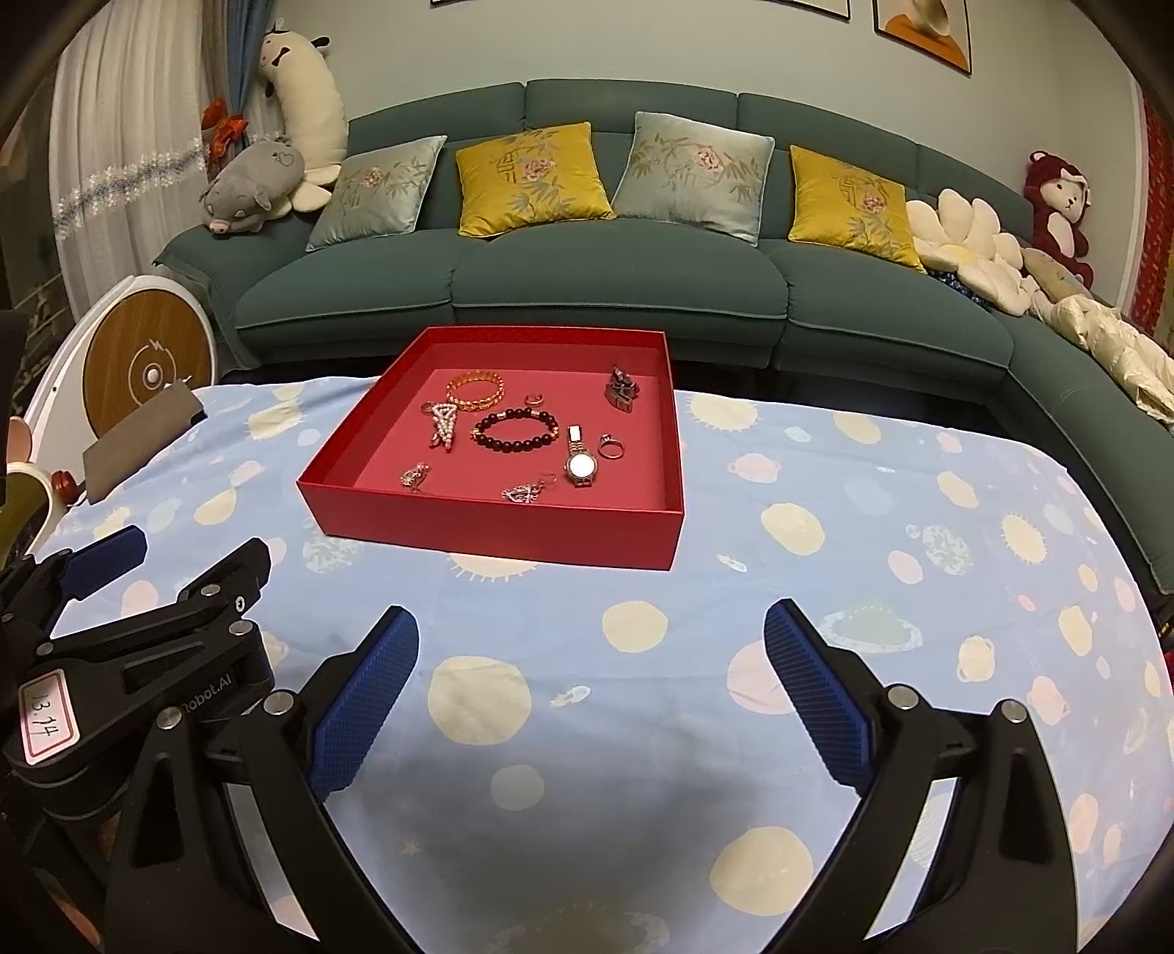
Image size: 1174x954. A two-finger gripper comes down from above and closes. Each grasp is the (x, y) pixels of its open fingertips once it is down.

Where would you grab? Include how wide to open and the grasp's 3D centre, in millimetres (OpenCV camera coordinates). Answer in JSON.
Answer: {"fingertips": [[422, 412], [469, 418]], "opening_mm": 49, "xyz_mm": [-123, -52, 376]}

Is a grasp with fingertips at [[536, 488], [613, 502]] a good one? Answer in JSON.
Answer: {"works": false, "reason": "misses"}

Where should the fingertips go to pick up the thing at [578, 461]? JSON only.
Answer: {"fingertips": [[552, 474], [611, 472]]}

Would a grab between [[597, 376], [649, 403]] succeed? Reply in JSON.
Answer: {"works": false, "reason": "blocked"}

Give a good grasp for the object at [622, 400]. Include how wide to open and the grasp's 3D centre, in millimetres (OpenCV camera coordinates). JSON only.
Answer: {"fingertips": [[599, 386], [645, 397]], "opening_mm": 43, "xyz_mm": [31, -76, 400]}

